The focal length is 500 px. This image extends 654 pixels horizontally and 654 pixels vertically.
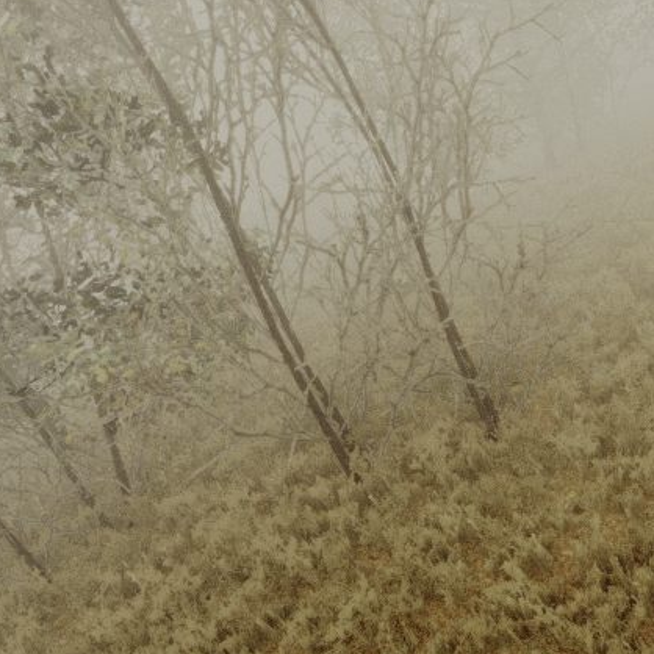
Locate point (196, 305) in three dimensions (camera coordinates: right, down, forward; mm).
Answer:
(-2143, -355, 8328)

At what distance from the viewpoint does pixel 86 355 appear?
22.9ft

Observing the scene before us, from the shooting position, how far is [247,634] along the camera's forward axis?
5.10 meters

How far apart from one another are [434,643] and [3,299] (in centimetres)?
714

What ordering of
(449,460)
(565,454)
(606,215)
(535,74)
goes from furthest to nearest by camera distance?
1. (535,74)
2. (606,215)
3. (449,460)
4. (565,454)

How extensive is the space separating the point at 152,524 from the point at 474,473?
5170 millimetres

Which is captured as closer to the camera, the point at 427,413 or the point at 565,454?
the point at 565,454

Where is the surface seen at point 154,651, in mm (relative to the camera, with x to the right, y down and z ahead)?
(-1767, 3331, 5265)

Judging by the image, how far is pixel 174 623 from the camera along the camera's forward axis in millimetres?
5616

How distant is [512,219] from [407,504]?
37.0 feet

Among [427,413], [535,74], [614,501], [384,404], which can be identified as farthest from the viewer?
[535,74]

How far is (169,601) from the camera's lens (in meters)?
5.65

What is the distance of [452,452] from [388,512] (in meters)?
1.51

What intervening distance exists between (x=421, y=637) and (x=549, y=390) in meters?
3.50

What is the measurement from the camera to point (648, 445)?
5150 millimetres

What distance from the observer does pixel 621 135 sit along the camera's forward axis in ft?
61.3

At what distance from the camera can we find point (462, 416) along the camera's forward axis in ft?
23.3

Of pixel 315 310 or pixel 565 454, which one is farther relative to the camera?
pixel 315 310

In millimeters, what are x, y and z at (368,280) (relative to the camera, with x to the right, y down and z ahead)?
(636, -700, 7511)

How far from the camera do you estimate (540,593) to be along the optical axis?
4.13 metres

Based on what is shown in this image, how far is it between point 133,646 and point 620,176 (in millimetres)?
16198

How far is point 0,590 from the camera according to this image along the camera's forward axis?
7368 millimetres

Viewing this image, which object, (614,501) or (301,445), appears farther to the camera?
(301,445)
